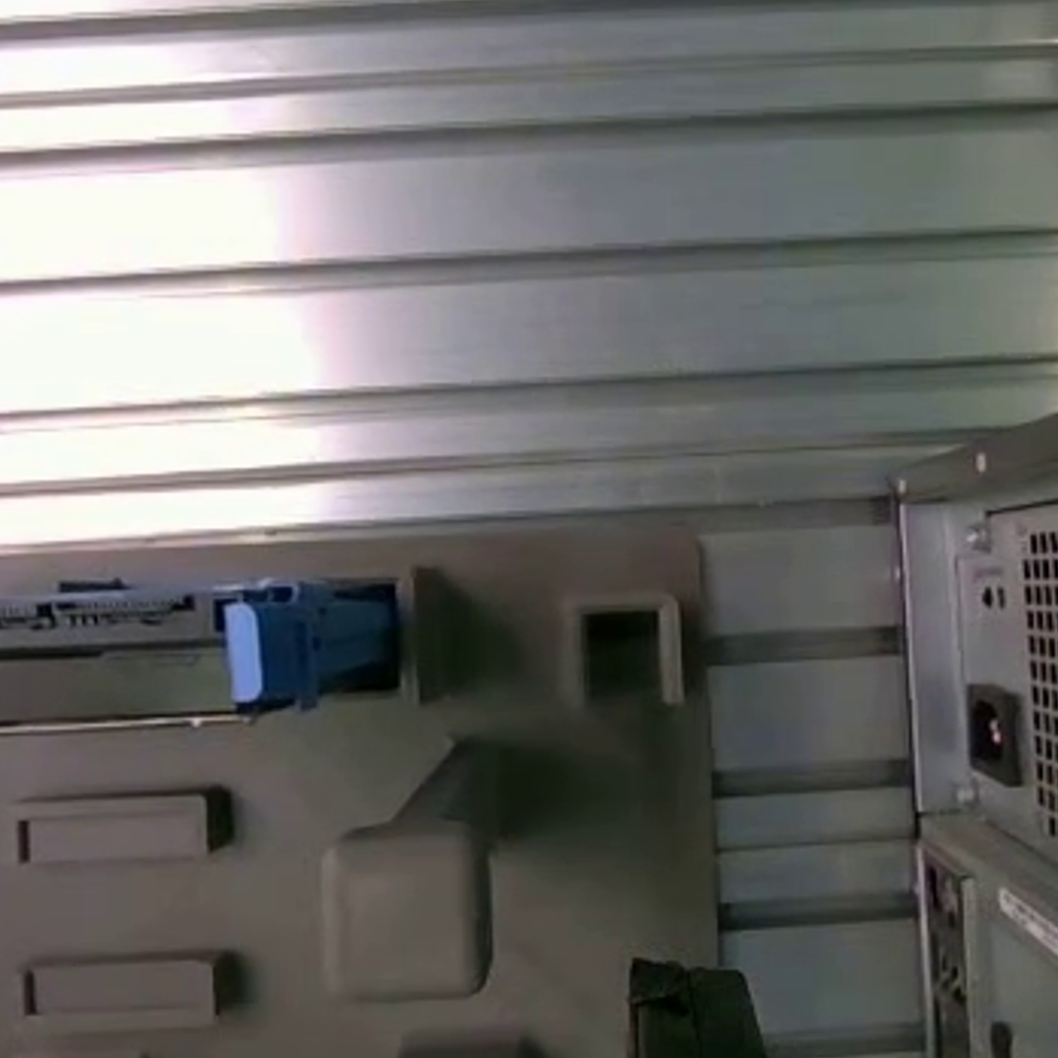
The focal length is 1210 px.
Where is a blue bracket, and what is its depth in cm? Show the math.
Pixel: (302, 643)
Edge pixels: (308, 584), (316, 699)
Size in pixels = sqrt((316 - 308)**2 + (699 - 584)**2) = 115 px
Actual size ~ 2.2 cm
Depth = focal length * actual size / size in pixels = 1210 * 2.2 / 115 = 23.1 cm
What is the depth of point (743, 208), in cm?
36.7
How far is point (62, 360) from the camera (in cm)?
36.1
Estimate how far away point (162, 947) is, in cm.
34.8
